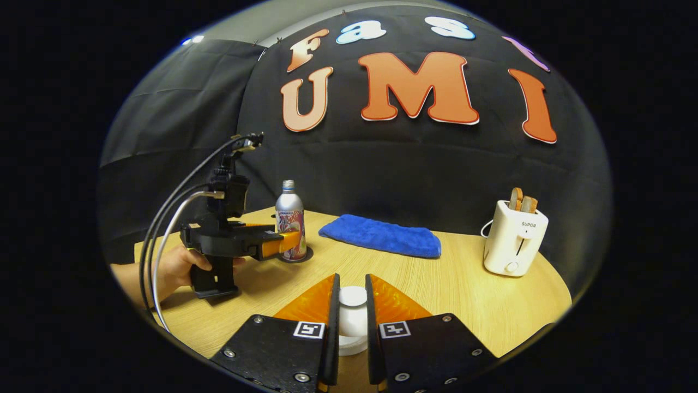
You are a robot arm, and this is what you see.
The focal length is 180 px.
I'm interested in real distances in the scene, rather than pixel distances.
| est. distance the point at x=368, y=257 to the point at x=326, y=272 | 11.5 cm |
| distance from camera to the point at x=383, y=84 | 43.0 cm |
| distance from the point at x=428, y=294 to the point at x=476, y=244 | 29.4 cm |
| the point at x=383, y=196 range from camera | 56.6 cm |
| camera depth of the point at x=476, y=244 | 40.9 cm |
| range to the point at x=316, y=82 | 54.3 cm |
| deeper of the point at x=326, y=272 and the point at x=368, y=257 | The point at x=368, y=257 |
